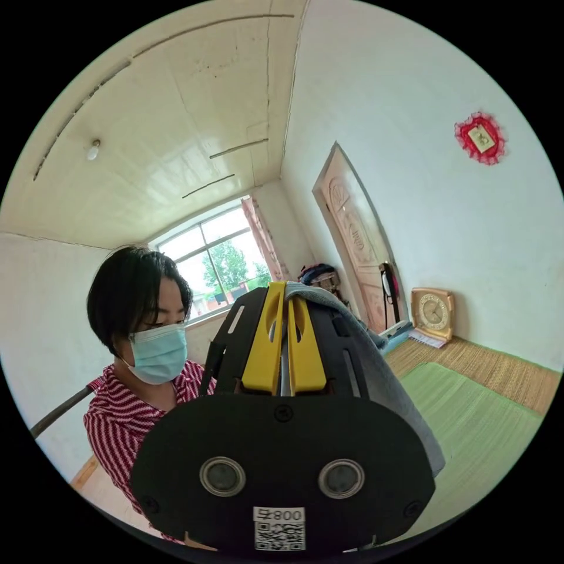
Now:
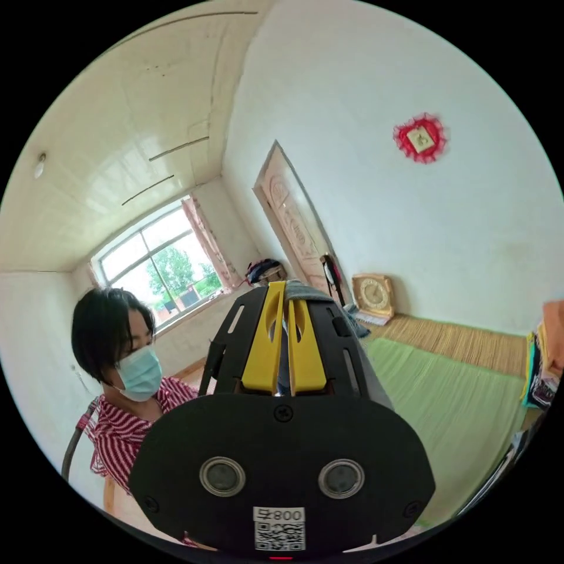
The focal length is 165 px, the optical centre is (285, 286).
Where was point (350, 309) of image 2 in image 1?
[404, 326]
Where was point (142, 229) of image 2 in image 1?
[201, 223]
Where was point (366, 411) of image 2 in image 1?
on the gripper
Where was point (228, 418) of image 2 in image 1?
on the gripper
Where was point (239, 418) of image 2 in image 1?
on the gripper
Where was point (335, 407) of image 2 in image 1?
on the gripper
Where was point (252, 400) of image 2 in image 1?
on the gripper
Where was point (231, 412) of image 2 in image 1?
on the gripper
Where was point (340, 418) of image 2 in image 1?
on the gripper
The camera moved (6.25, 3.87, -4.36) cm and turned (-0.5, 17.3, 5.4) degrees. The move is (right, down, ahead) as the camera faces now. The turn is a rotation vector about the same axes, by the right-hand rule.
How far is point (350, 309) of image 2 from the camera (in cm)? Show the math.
In image 1: (404, 326)
Lens distortion: too large to triangulate
Depth by eye ≈ 163.2 cm
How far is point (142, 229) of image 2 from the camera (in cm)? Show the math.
In image 1: (201, 223)
Lens distortion: too large to triangulate
Depth by eye ≈ 297.3 cm
